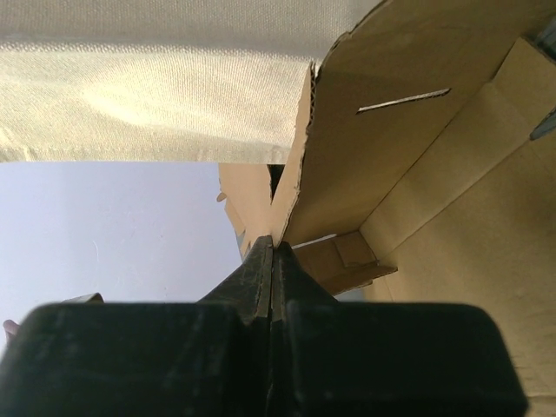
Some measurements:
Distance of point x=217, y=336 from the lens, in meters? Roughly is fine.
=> 0.03
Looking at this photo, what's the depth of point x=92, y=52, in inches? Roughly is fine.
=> 4
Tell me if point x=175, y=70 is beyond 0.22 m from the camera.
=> No.
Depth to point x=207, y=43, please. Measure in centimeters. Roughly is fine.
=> 12
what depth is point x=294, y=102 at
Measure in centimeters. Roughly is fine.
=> 16
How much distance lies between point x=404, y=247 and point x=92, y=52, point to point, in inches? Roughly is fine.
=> 7
